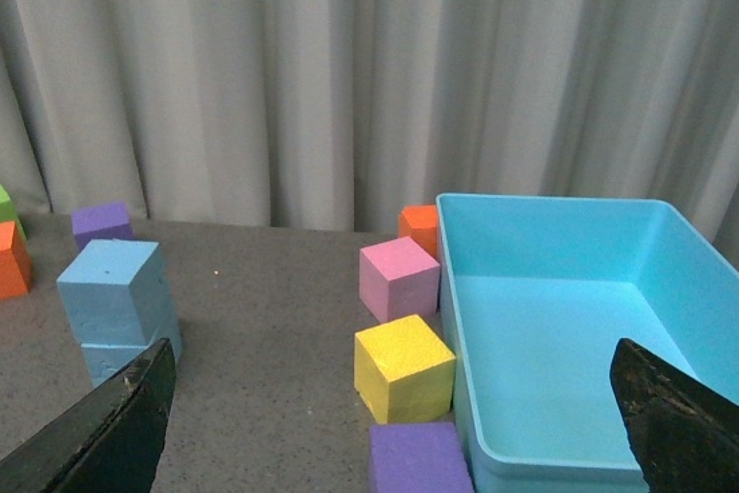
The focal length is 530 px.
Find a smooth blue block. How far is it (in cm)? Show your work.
Pixel: (114, 287)
Endpoints: (63, 301), (167, 285)
Size in the image = sqrt((167 - 63)^2 + (301 - 285)^2) = 105 px
True size ≈ 8.1 cm
Depth = focal length * true size / size in the image = 530 * 8.1 / 105 = 40.9 cm
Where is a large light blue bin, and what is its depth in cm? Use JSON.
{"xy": [549, 279], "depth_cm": 59.8}
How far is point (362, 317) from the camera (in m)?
0.545
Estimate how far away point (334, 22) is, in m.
0.578
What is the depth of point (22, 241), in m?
0.606
